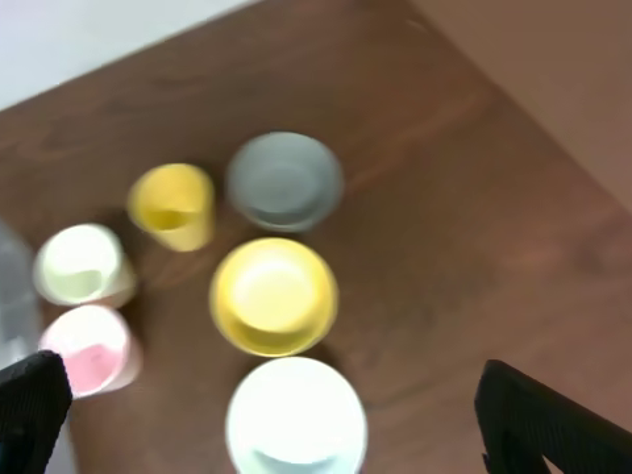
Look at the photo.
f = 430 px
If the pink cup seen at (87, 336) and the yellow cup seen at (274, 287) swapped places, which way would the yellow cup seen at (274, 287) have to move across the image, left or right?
Left.
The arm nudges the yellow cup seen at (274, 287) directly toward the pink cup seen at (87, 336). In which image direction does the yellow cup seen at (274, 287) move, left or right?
Left.
